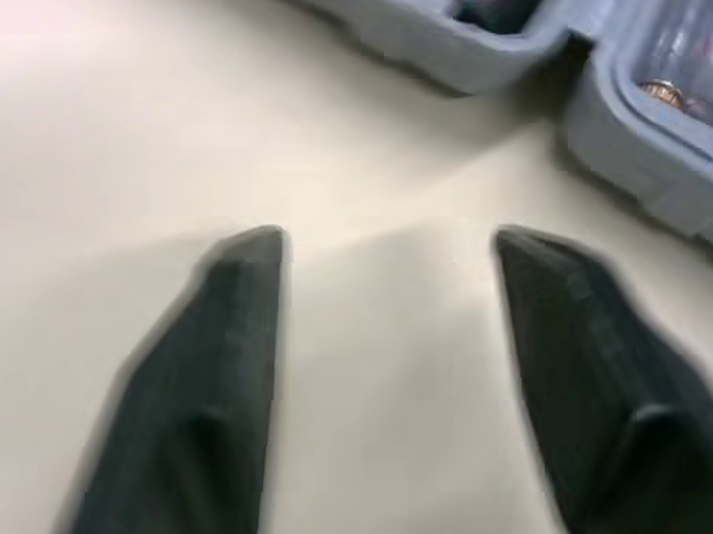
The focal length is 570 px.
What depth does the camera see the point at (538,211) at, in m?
The camera is 0.136 meters from the point at (538,211).
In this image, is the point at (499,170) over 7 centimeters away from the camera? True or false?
true
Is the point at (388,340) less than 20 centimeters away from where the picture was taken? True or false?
true
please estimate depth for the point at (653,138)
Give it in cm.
Roughly 12.6 centimeters from the viewpoint.
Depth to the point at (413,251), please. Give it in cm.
12.7 centimeters or so.
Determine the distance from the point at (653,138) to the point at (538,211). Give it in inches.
Close to 1.2 inches.
